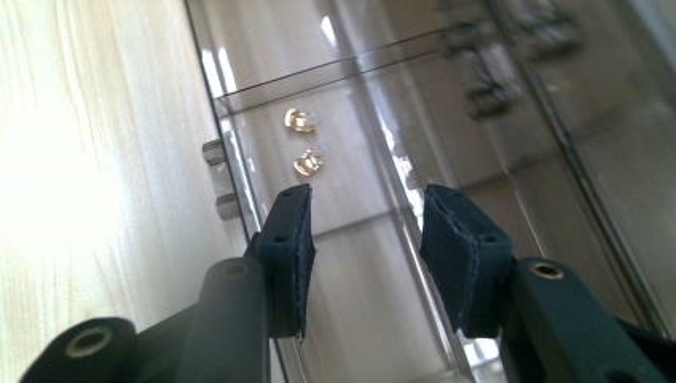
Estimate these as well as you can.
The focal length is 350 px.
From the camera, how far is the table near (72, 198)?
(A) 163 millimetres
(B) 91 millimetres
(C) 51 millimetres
(A) 163 millimetres

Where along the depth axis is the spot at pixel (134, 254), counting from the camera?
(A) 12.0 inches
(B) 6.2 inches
(B) 6.2 inches

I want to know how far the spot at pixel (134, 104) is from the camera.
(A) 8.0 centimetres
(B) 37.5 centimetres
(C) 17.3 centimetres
(C) 17.3 centimetres

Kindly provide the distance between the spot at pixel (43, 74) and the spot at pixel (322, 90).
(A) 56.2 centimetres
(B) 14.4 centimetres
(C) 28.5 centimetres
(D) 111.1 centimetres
(B) 14.4 centimetres

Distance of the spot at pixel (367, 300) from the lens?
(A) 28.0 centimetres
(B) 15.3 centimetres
(B) 15.3 centimetres

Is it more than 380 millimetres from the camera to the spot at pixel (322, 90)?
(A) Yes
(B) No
(B) No

